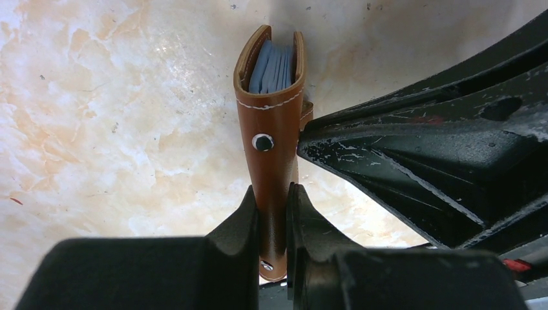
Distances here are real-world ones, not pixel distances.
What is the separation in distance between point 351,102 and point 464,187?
0.08 metres

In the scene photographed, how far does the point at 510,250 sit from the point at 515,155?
0.103 ft

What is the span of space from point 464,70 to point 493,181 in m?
0.04

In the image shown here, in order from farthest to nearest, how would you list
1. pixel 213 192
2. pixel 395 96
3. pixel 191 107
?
pixel 213 192 > pixel 191 107 > pixel 395 96

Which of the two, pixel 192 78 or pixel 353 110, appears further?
pixel 192 78

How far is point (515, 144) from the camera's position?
86 millimetres

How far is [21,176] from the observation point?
201 millimetres

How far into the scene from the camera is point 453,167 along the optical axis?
0.10 metres

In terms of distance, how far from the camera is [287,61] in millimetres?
114

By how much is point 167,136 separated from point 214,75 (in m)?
0.05

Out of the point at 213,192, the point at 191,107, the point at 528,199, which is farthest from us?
the point at 213,192

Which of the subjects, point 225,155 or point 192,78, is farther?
point 225,155

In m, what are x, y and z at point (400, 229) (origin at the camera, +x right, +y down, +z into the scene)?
(0.100, 0.061, 0.227)

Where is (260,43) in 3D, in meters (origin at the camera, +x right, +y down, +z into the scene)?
(-0.008, -0.048, 0.120)

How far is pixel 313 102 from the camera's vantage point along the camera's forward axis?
16.2 centimetres

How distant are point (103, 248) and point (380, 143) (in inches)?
3.87

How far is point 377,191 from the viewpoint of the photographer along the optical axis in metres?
0.12

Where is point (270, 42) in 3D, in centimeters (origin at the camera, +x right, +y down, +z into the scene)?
(-0.4, -5.2, 12.8)

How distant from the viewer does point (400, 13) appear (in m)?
0.13

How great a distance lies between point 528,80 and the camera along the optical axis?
0.07m

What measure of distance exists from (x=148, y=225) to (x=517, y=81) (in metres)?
0.25

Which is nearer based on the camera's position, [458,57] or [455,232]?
[455,232]

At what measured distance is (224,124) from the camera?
0.564 feet
